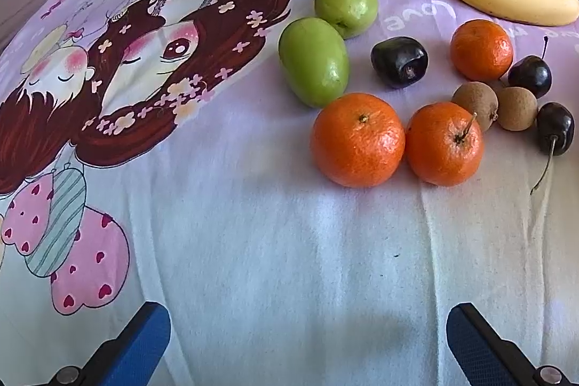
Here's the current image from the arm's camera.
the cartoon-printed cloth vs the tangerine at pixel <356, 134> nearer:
The tangerine
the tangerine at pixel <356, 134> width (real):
2in
